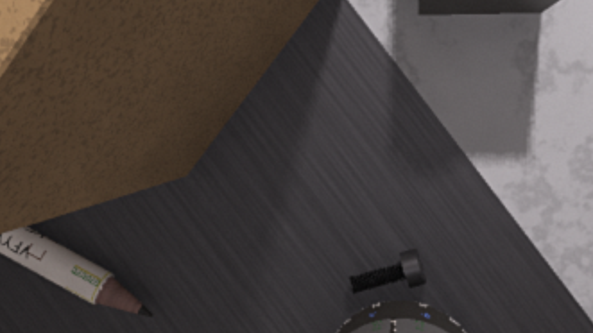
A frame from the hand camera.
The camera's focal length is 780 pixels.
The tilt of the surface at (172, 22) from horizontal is 90°.
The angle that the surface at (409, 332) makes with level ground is 90°.
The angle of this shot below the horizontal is 81°.
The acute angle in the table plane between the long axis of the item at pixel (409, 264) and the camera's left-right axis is 17°.
